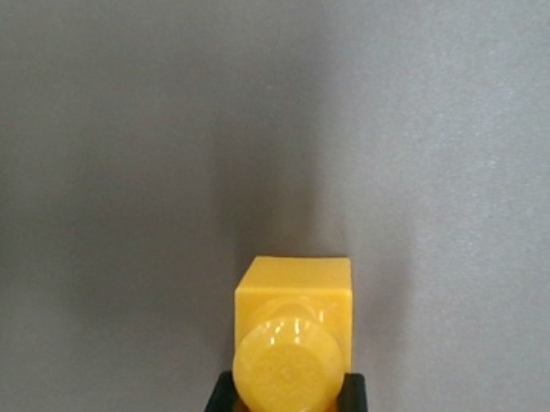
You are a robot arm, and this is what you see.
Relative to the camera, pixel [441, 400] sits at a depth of 19 centimetres.
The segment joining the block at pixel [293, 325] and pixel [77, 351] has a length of 10 centimetres.
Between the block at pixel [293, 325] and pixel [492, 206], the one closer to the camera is the block at pixel [293, 325].
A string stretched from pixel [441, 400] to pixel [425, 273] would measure 4 centimetres.
